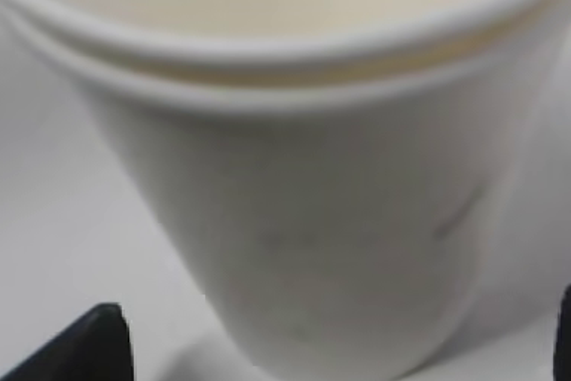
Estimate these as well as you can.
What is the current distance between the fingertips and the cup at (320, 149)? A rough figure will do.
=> 0.05 m
